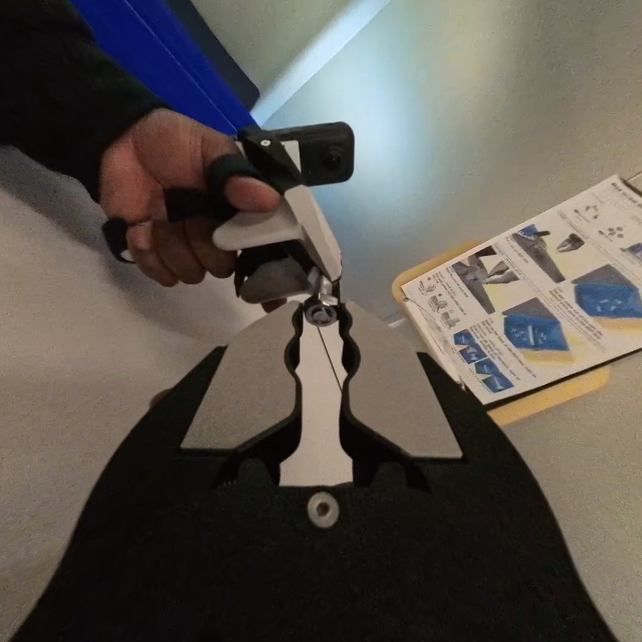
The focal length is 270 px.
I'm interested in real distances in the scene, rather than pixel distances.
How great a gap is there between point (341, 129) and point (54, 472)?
279mm

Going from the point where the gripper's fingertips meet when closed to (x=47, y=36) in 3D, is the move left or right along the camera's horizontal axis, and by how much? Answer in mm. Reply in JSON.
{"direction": "left", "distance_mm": 149}

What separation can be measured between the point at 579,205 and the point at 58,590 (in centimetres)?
74.2

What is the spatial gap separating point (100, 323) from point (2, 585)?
12.2 centimetres

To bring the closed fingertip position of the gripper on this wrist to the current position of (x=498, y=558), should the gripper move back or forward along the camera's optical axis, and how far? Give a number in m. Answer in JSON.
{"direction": "back", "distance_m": 0.100}

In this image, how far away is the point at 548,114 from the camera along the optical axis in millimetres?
589

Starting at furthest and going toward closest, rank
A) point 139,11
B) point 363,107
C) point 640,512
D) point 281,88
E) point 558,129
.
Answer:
point 281,88
point 363,107
point 558,129
point 640,512
point 139,11

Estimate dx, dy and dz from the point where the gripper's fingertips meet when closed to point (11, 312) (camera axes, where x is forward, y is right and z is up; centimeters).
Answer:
(-0.7, -15.6, -0.6)

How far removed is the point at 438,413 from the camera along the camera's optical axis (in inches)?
2.77

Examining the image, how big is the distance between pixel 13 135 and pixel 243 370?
21.9cm

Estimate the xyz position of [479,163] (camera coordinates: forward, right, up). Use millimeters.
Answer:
(634, 374, 371)

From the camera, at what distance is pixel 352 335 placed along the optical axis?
98 mm

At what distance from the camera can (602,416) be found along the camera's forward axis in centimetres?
42.5

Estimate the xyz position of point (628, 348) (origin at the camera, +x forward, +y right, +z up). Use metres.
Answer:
(0.405, 0.462, -0.041)

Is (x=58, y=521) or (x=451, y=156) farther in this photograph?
(x=451, y=156)

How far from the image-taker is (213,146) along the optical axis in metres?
0.158

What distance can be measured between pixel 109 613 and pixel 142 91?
243mm

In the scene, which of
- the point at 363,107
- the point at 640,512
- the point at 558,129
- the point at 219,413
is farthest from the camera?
the point at 363,107

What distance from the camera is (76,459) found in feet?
0.420

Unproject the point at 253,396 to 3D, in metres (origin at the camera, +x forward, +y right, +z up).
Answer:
(0.075, -0.019, -0.021)

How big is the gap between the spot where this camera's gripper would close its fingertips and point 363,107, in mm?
1017

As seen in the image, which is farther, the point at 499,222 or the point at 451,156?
the point at 451,156

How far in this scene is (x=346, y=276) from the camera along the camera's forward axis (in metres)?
0.734

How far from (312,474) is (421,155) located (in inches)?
31.43

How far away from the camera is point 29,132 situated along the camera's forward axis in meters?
0.158

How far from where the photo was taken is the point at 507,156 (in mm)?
607

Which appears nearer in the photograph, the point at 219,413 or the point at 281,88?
the point at 219,413
